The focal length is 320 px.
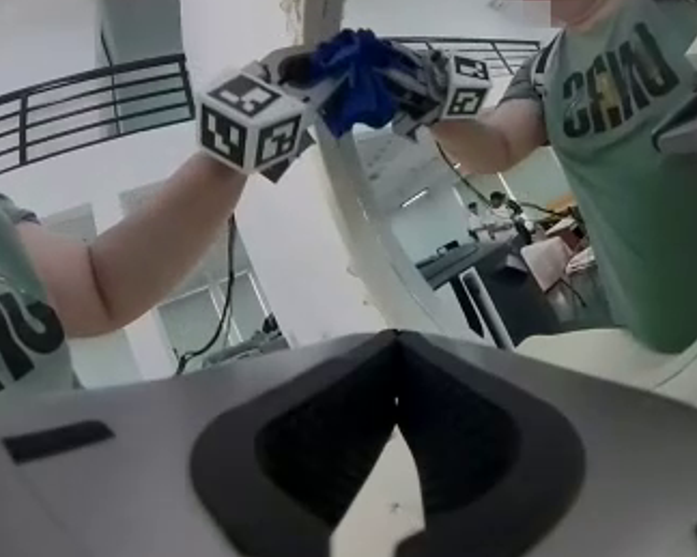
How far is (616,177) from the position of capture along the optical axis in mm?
414

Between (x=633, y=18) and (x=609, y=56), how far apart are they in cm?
7.8

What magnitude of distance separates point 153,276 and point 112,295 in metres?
0.06

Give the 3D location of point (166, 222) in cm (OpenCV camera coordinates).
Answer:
(-22.1, -5.7, 37.4)

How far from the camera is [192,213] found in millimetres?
378

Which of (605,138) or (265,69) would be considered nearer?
(265,69)

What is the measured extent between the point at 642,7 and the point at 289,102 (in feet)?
1.85

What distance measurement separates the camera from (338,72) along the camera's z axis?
319 millimetres

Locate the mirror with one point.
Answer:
[629, 181]

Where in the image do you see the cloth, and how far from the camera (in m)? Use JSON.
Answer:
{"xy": [360, 74], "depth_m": 0.327}

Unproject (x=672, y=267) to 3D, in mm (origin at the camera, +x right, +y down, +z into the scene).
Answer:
(500, 23, 380)

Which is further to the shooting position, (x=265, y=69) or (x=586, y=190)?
(x=586, y=190)

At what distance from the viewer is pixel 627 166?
38.8 cm

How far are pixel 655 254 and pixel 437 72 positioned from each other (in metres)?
0.46

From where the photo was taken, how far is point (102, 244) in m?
0.37

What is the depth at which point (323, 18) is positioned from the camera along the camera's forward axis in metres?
0.33

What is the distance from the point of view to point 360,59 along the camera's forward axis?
31.4 cm

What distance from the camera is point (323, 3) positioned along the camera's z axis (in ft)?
1.04
